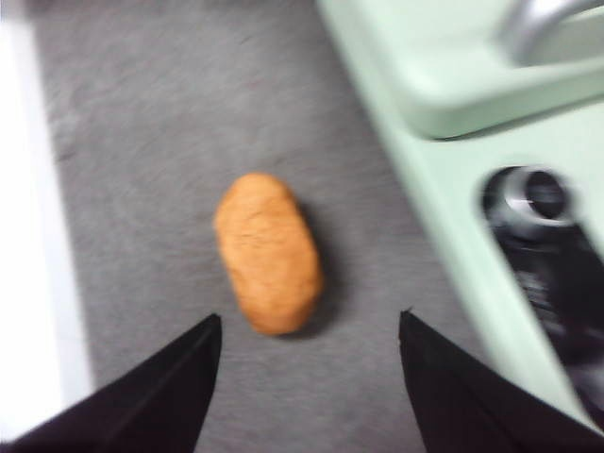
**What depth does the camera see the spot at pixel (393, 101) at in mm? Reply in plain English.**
In this image, the depth of the spot at pixel (393, 101) is roughly 235 mm.

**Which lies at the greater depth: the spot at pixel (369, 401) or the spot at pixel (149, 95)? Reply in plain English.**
Between the spot at pixel (369, 401) and the spot at pixel (149, 95), the greater distance from the camera belongs to the spot at pixel (149, 95).

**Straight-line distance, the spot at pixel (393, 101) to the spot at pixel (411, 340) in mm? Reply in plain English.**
The straight-line distance between the spot at pixel (393, 101) and the spot at pixel (411, 340) is 162 mm.

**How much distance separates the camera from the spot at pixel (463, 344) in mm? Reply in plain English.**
The spot at pixel (463, 344) sits 245 mm from the camera.

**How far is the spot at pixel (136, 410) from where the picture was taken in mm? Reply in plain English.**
The z-distance from the camera to the spot at pixel (136, 410) is 75 mm.

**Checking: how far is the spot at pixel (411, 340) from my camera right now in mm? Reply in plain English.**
From the lens, the spot at pixel (411, 340) is about 106 mm away.

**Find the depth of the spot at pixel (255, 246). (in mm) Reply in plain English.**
The depth of the spot at pixel (255, 246) is 218 mm.

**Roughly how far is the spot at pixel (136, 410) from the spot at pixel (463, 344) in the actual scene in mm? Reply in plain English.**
The vector from the spot at pixel (136, 410) to the spot at pixel (463, 344) has a length of 211 mm.

